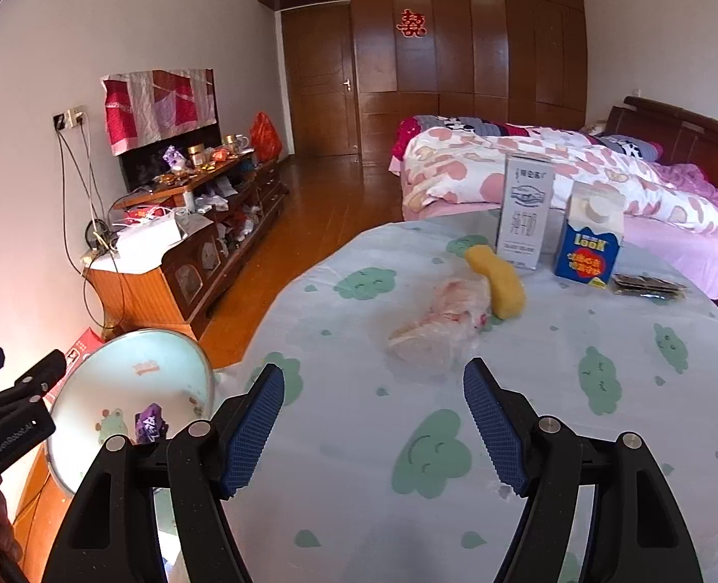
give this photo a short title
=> gripper at a bedroom table
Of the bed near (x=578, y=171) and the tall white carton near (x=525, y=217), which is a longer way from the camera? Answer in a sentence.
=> Checking the bed near (x=578, y=171) against the tall white carton near (x=525, y=217), the farther from the camera turns out to be the bed.
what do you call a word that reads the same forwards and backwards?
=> a palindrome
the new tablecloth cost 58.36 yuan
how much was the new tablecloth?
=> it cost 58.36 yuan.
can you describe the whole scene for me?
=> it's a bedroom with a wooden floor, a bed with patterned covers and dark wood doors along the back. in front is a table with a pale cloth, holding two cartons, a yellow object, a crumpled plastic bag and a flat packet. a round bin stands to the left, near a cluttered wooden cabinet.
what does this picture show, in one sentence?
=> a black gripper reaches over a table with a cloud-print cloth and a few items on it, in a bedroom with a bed and a wooden tv stand.
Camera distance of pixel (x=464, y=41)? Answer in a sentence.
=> Pixel (x=464, y=41) lies at roughly 2.29m from the camera.
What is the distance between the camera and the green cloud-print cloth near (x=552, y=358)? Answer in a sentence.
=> From the lens, the green cloud-print cloth near (x=552, y=358) is about 0.22m away.
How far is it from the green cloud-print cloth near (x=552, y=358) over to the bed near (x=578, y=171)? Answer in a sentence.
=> A straight line from the green cloud-print cloth near (x=552, y=358) to the bed near (x=578, y=171) would be 0.97m long.
